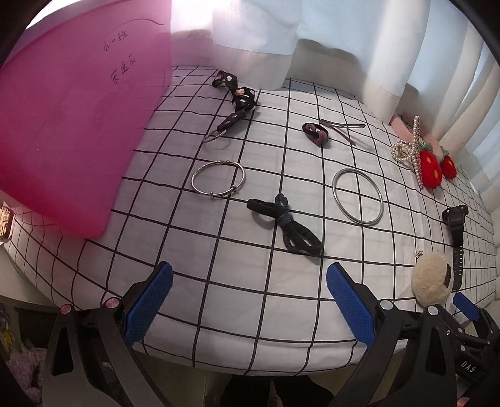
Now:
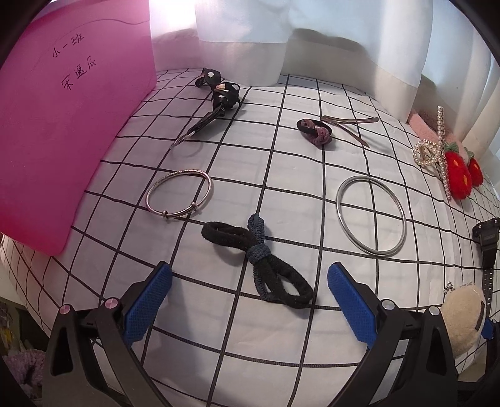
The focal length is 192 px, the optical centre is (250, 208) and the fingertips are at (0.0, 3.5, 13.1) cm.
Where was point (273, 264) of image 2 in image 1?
[296, 226]
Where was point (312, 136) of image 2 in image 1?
[314, 137]
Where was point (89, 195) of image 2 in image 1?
[128, 181]
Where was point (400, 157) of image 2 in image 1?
[381, 154]
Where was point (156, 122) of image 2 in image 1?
[183, 118]
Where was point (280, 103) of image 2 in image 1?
[286, 107]
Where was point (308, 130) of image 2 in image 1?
[311, 132]
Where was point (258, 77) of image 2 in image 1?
[268, 83]
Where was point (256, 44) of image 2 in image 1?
[269, 55]
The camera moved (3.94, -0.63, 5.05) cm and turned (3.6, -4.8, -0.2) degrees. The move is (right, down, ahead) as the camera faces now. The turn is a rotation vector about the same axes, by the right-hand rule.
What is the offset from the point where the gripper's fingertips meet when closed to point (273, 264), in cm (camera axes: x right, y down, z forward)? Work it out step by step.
Match in image 1: (296, 226)
Lens distortion: small
Without the rotation = (296, 226) rotated by (-3.6, 4.8, 0.2) degrees = (314, 239)
Parallax in x = 314 - 273 = 41 px
Pixels from centre = 314 - 250 = 64 px
Depth = (focal length * move right - pixels from centre * move ahead) / parallax = (192 * 3.94 - 64 * 5.05) / 41 = (756.48 - 323.2) / 41 = 433.28 / 41 = 10.6 cm
Right of the camera = (x - centre x) * depth / focal length = (273 - 250) * 10.6 / 192 = 1.3 cm
Down from the camera = (y - centre y) * depth / focal length = (264 - 208) * 10.6 / 192 = 3.1 cm
Offset = (right, down, depth) - fingertips = (1.3, 3.1, 10.6) - (0.0, 3.5, 13.1) = (1.3, -0.4, -2.5) cm
If I closed now, would that point be between the fingertips? yes
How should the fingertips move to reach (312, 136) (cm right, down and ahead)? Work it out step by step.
Match in image 1: (314, 137)
Lens distortion: too large to triangulate
Estimated depth ~ 16.3 cm
Right of the camera ~ 5.7 cm
Down from the camera ~ -6.7 cm
Offset = (right, down, depth) - fingertips = (5.7, -6.7, 16.3) - (0.0, 3.5, 13.1) = (5.7, -10.2, 3.2) cm
If I closed now, would that point be between the fingertips? no
